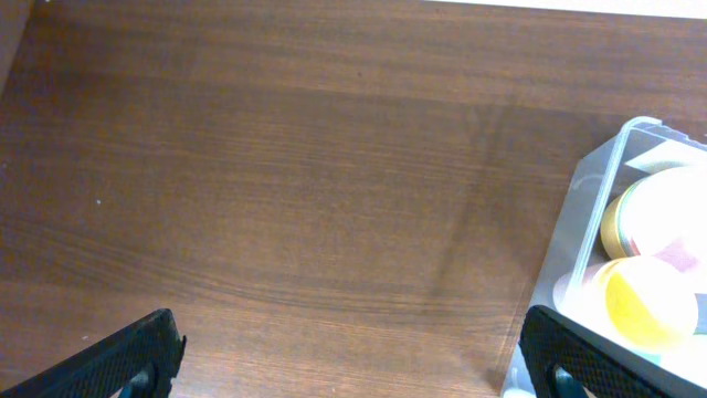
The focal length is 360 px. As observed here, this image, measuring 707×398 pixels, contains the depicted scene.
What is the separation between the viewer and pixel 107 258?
0.425 metres

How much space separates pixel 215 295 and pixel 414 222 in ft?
0.803

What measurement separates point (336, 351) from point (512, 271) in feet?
0.710

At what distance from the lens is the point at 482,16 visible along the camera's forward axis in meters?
0.478

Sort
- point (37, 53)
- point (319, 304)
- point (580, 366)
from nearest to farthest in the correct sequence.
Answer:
point (580, 366)
point (319, 304)
point (37, 53)

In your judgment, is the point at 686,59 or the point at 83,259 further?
the point at 686,59

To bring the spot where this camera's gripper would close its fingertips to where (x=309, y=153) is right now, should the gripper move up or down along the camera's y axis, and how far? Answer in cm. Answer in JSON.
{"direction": "up", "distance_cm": 9.2}

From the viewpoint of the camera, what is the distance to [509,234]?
41.5cm

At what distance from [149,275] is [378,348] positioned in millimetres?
278

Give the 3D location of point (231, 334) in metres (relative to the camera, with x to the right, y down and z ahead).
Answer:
(-0.140, 0.151, 0.401)

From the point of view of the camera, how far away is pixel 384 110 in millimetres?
454

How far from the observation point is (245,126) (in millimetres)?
456

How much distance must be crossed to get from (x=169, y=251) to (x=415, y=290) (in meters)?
0.293

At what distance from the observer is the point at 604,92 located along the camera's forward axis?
0.449 m

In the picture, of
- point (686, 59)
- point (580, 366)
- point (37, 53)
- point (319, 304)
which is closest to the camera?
point (580, 366)

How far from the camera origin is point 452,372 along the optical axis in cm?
38.5

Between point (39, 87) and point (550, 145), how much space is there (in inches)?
26.45

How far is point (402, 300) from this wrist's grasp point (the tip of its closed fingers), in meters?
0.322

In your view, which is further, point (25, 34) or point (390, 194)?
point (25, 34)

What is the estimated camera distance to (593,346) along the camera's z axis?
70mm

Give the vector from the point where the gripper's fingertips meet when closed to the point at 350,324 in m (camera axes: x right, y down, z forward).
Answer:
(-0.005, 0.105, 0.304)

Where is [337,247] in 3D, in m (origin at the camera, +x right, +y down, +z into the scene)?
(-0.021, 0.055, 0.419)

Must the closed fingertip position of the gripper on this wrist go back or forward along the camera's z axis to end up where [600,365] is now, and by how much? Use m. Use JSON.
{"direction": "back", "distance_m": 0.028}

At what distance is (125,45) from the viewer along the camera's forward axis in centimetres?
48.8

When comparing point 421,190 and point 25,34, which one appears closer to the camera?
point 421,190

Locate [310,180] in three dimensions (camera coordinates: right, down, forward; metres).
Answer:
(-0.054, -0.023, 0.437)

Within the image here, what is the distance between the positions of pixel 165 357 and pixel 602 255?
456 millimetres
